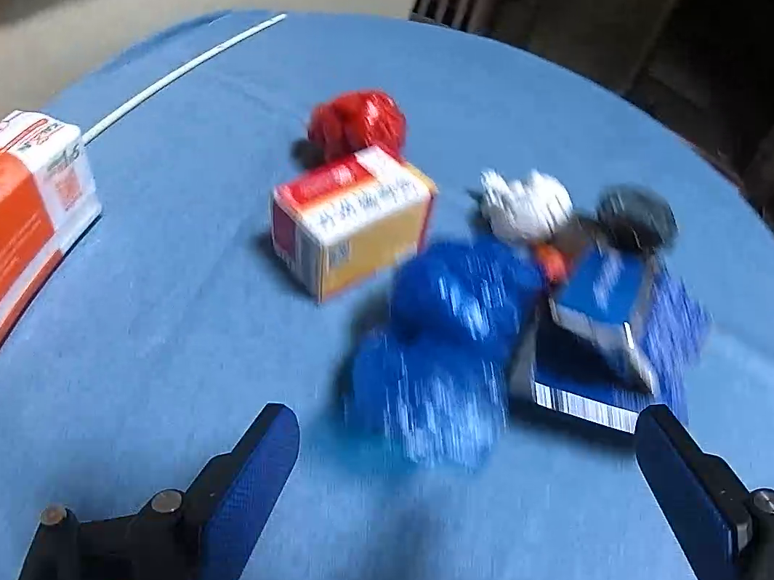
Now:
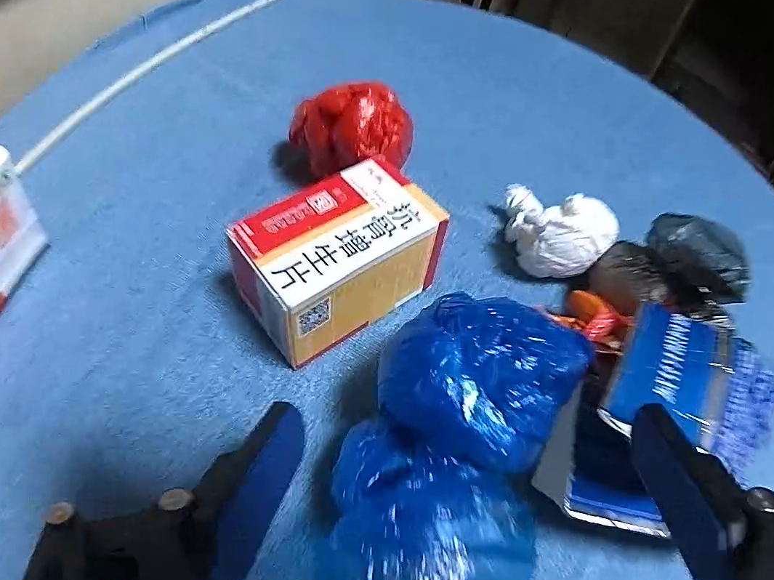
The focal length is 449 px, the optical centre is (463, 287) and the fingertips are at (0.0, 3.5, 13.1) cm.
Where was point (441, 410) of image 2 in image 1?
[436, 306]
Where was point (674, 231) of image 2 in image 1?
[612, 194]
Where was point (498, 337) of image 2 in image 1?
[476, 262]
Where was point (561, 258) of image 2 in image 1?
[526, 228]
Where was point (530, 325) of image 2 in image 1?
[498, 253]
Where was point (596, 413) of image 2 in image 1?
[549, 317]
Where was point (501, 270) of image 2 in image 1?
[479, 238]
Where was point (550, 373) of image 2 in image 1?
[515, 286]
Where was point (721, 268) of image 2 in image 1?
[650, 218]
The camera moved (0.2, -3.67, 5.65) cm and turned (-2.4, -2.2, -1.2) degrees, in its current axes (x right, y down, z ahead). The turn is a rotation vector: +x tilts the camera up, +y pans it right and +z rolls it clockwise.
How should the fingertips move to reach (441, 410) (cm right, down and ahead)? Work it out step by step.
In image 1: (436, 306)
Lens distortion: small
Without the rotation = (436, 306) rotated by (2.4, 2.2, 1.2) degrees = (453, 287)
Disparity in y = 287 − 410 = -123 px
Pixels from centre = 287 − 287 = 0 px
Depth = (focal length × move down − pixels from centre × move ahead) ÷ disparity = (449 × (-3.67) − 0 × 5.65) ÷ (-123) = (-1647.83 − 0) ÷ (-123) = -1647.83 ÷ (-123) = 13.4 cm
Right of the camera = (x − centre x) × depth ÷ focal length = (441 − 463) × 13.4 ÷ 449 = -0.7 cm
Down from the camera = (y − centre y) × depth ÷ focal length = (410 − 287) × 13.4 ÷ 449 = 3.7 cm
Offset = (right, down, depth) − fingertips = (-0.7, 3.7, 13.4) − (0.0, 3.5, 13.1) = (-0.7, 0.2, 0.3) cm
Between the fingers? yes
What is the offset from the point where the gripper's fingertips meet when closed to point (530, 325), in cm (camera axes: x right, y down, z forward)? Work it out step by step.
In image 1: (498, 253)
Lens distortion: small
Without the rotation = (498, 253) rotated by (2.4, 2.2, 1.2) degrees = (516, 235)
Disparity in y = 235 − 325 = -90 px
Pixels from centre = 235 − 287 = -52 px
Depth = (focal length × move down − pixels from centre × move ahead) ÷ disparity = (449 × (-3.67) − (-52) × 5.65) ÷ (-90) = (-1647.83 − (-293.8)) ÷ (-90) = -1354.03 ÷ (-90) = 15.0 cm
Right of the camera = (x − centre x) × depth ÷ focal length = (530 − 463) × 15.0 ÷ 449 = 2.2 cm
Down from the camera = (y − centre y) × depth ÷ focal length = (325 − 287) × 15.0 ÷ 449 = 1.3 cm
Offset = (right, down, depth) − fingertips = (2.2, 1.3, 15.0) − (0.0, 3.5, 13.1) = (2.2, -2.2, 1.9) cm
Between the fingers? no
